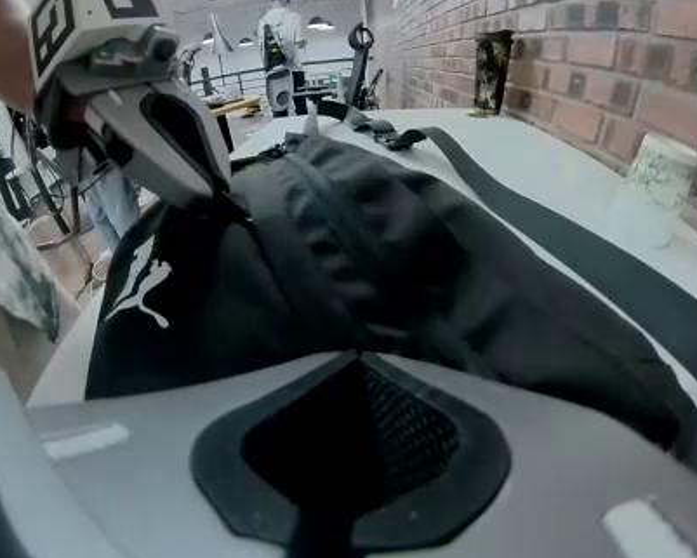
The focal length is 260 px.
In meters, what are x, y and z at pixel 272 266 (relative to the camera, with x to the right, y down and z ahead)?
(-0.037, -0.005, 0.125)

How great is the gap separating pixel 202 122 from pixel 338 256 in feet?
0.54

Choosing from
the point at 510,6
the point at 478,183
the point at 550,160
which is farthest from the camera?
the point at 510,6

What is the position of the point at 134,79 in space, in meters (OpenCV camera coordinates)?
(-0.155, -0.132, 0.122)

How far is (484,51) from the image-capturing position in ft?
1.30

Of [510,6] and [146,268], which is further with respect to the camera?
[510,6]

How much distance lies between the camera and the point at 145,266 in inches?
5.49

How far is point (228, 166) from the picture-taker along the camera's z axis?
17.5cm

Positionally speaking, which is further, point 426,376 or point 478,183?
point 478,183

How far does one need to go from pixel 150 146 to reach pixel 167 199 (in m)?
0.04

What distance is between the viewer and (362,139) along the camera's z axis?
380mm

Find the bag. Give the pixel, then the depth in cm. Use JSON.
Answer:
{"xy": [444, 258], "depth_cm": 12.0}

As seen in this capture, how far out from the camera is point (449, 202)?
0.461ft

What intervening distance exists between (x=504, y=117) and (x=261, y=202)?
625 mm

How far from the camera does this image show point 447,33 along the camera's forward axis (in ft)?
2.34

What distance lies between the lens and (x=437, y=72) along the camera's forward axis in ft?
3.04

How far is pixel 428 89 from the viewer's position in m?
1.09

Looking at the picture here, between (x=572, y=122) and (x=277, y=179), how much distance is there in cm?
50.3
